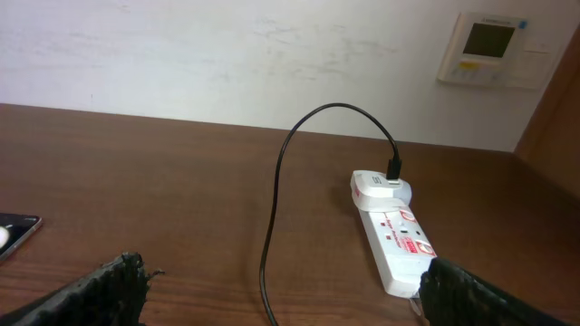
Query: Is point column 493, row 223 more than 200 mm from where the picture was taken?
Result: Yes.
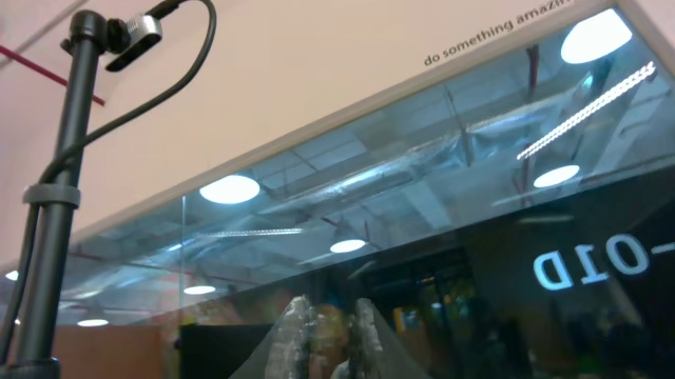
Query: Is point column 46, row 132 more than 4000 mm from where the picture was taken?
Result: No.
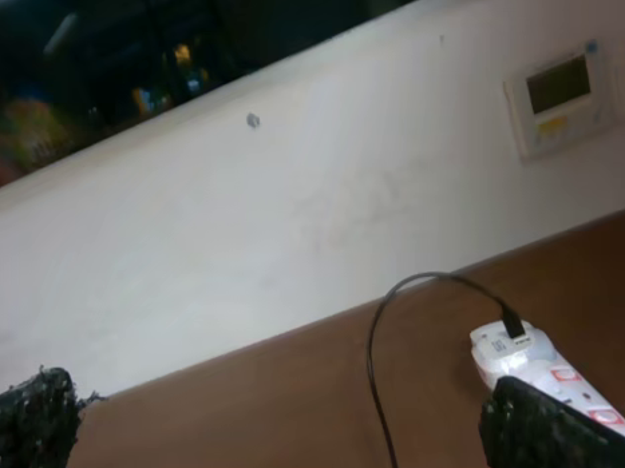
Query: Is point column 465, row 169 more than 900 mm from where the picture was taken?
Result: No.
